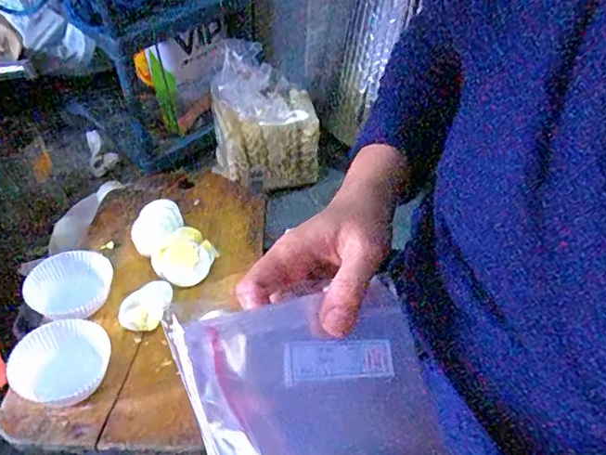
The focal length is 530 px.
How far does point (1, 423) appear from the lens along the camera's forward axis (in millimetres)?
350

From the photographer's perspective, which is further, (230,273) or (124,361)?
(230,273)

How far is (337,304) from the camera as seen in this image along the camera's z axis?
0.294m

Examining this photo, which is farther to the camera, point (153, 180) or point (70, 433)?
point (153, 180)

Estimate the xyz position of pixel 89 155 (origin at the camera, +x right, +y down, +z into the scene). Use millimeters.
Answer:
(-297, -100, 714)

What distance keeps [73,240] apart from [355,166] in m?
0.431

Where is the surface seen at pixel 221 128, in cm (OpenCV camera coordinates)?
(-10.7, -12.9, 68.4)

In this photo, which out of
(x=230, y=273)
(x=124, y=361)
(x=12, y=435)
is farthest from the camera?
(x=230, y=273)

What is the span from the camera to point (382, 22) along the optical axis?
0.631 metres

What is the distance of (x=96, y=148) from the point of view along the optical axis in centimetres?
72.0

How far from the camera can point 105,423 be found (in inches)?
13.87

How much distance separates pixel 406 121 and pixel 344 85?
0.474 ft

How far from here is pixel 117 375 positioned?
384mm

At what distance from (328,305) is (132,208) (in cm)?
31.6

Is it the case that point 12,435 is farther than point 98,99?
No

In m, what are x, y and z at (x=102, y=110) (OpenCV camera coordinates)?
(-0.279, -0.163, 0.715)

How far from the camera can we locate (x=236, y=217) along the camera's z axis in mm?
522

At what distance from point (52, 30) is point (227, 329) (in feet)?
2.197

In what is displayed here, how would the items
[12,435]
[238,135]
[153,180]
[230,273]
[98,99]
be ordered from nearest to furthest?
[12,435] < [230,273] < [153,180] < [238,135] < [98,99]

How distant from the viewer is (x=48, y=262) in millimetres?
438

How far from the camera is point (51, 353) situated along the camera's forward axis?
37.3cm

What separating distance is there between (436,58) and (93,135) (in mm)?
460

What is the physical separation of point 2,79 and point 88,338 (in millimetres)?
441
